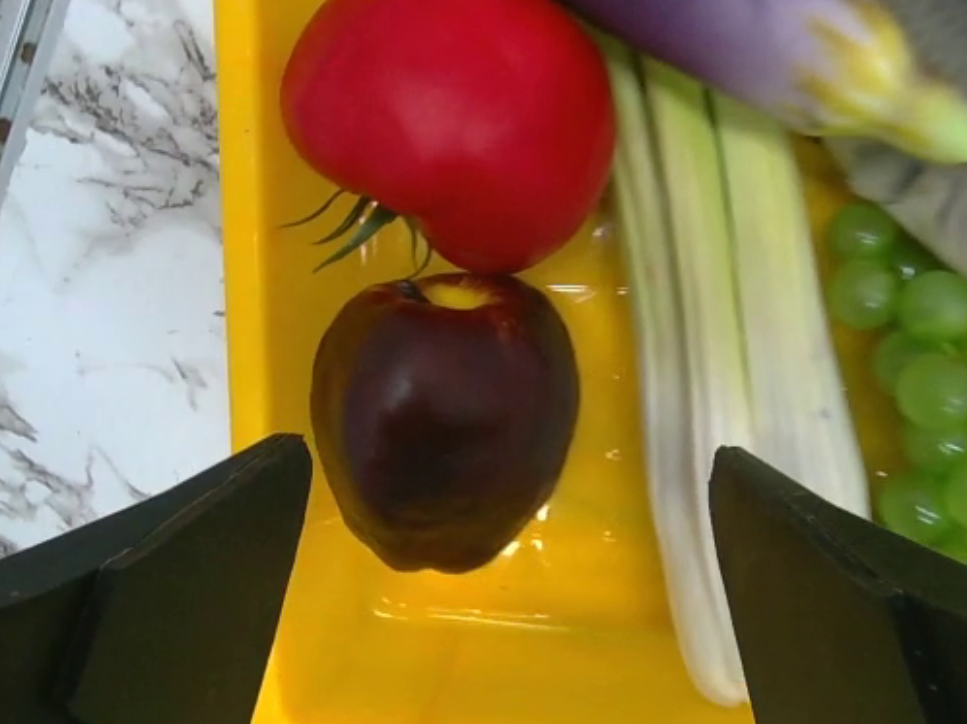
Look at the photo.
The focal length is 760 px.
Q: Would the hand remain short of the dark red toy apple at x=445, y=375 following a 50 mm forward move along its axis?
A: No
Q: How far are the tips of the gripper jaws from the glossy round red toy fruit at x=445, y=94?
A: 79 mm
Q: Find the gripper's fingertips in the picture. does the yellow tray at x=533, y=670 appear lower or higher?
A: Lower
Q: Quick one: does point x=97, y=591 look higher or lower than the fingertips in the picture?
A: Lower
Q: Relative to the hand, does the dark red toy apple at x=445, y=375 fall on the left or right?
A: Left
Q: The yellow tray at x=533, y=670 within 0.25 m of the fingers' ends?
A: Yes
